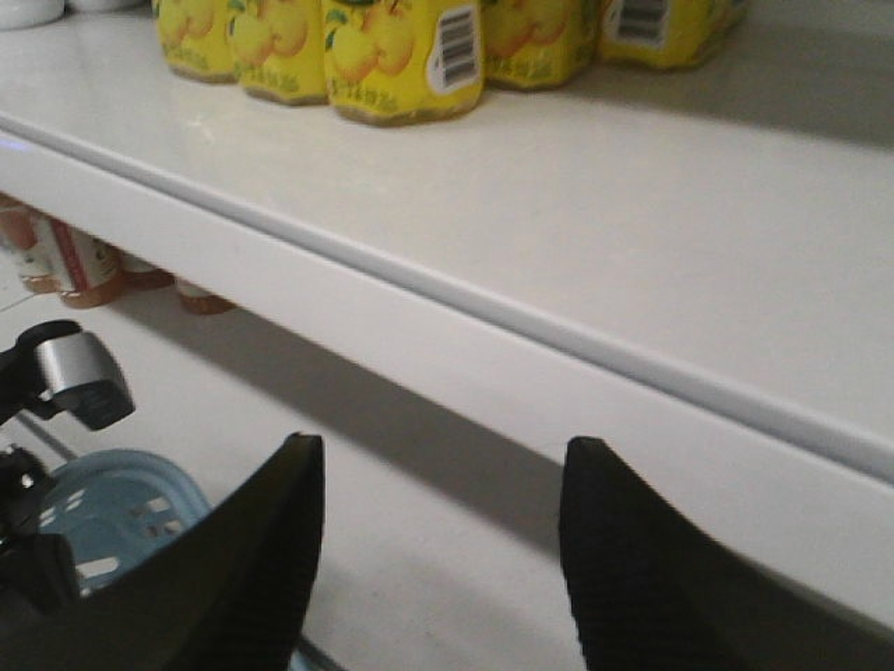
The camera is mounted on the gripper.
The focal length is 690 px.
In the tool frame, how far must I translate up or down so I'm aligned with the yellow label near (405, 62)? Up by 6.5 centimeters.
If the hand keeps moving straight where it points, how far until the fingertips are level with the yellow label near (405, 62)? About 19.2 centimeters.
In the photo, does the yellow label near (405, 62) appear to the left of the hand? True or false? True.
